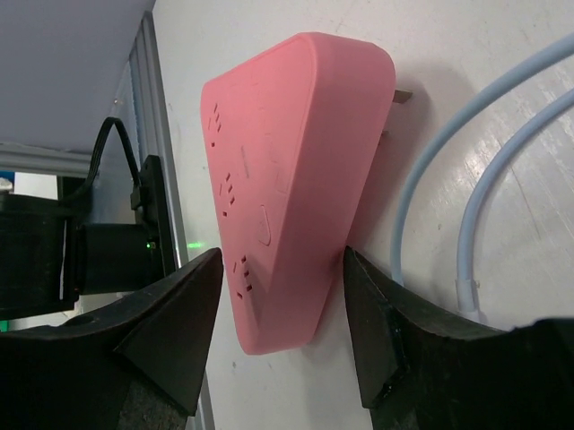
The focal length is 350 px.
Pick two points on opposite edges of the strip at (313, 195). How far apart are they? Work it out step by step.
Physical size ≈ 9.5 cm
Endpoints: (288, 38), (329, 291)
Size in pixels = √((329 - 288)² + (291 - 38)²) = 256 px
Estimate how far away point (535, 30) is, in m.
0.100
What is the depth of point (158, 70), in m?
0.390
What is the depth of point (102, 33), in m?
0.433
